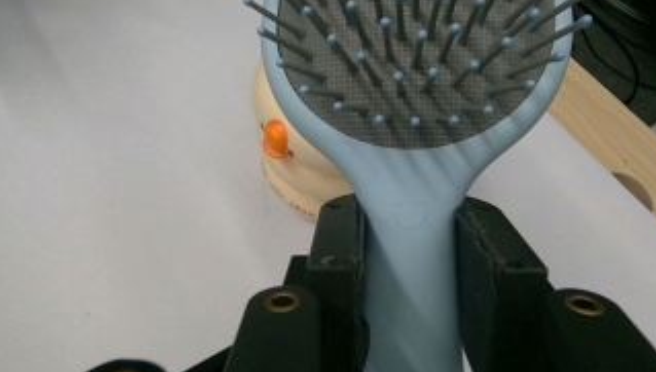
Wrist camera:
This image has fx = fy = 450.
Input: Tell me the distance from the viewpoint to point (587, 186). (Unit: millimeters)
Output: Around 338 millimeters.
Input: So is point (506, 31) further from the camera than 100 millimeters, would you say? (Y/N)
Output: N.
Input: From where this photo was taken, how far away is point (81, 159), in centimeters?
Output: Around 32.8 centimeters.
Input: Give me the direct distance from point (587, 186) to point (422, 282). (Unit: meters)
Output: Around 0.318 meters.
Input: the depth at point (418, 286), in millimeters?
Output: Around 82 millimeters.
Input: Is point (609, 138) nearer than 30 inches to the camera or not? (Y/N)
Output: Y.
